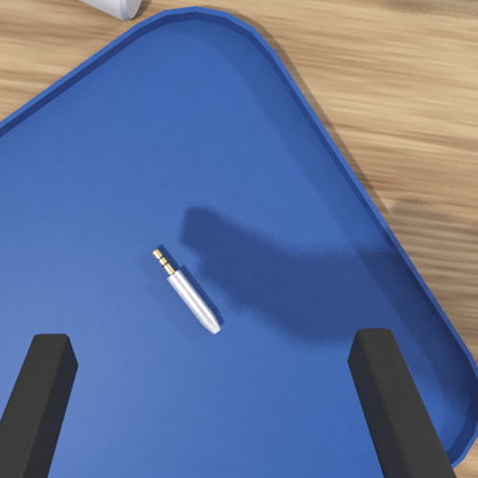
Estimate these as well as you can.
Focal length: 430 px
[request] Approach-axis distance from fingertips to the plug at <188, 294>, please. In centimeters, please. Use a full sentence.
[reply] The fingertips would draw level with the plug at <188, 294> after a forward move of 6.3cm.
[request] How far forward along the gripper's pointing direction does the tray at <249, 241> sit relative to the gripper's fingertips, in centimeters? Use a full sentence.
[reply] Moving straight along its axis, the tool tip reaches the level of the tray after 8.2cm.
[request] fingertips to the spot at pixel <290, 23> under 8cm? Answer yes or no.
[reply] no
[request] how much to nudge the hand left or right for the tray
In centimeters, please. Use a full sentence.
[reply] Centering the tool tip on the tray calls for a sideways translation of 1.9cm right.
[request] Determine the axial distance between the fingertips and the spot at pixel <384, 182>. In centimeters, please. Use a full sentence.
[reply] Moving straight along its axis, the tool tip reaches the level of the spot at pixel <384, 182> after 10.1cm.
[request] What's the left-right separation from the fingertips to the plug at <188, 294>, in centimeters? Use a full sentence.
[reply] With respect to the gripper tips, the lateral displacement of the plug at <188, 294> is 0.9cm left.
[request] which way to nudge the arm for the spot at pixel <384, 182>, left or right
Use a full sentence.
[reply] The spot at pixel <384, 182> is positioned to the gripper's right.
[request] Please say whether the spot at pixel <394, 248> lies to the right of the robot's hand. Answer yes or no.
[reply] yes
